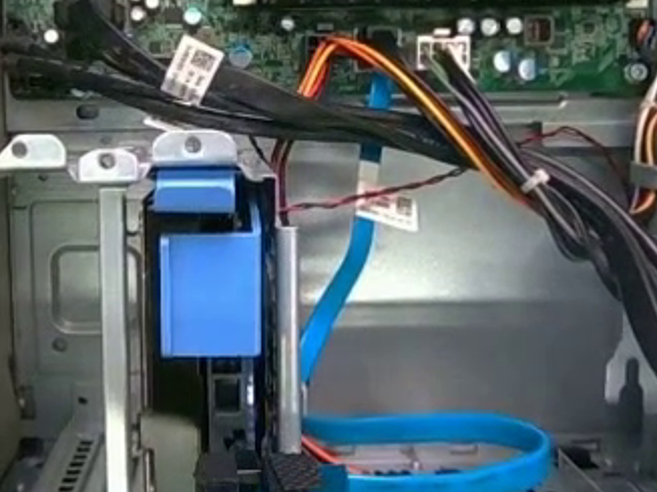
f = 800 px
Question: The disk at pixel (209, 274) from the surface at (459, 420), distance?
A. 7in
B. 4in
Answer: B

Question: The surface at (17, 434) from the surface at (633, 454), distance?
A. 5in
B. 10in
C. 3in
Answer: B

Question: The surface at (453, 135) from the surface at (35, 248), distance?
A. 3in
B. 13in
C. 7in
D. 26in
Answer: C

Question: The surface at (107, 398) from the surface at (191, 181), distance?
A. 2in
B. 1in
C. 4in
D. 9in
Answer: A

